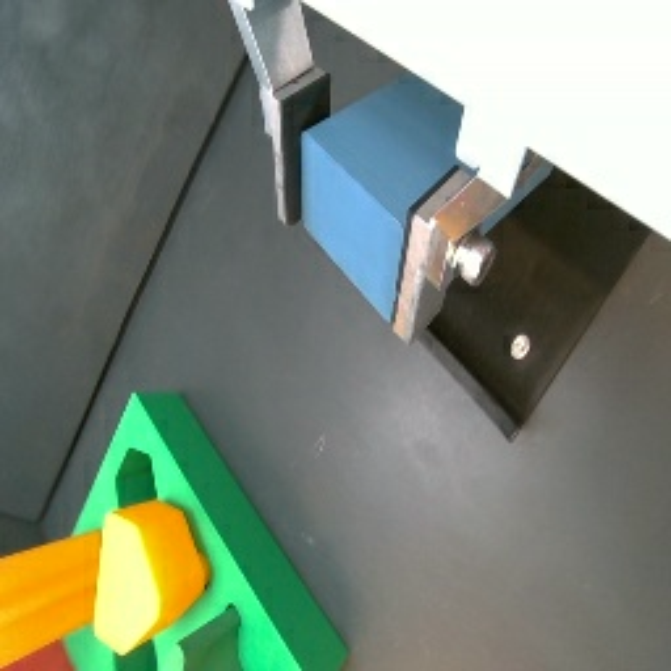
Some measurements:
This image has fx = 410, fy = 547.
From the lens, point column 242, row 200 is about 372 mm away.
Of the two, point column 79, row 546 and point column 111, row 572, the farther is point column 79, row 546.
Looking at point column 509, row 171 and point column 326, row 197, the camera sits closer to point column 509, row 171.
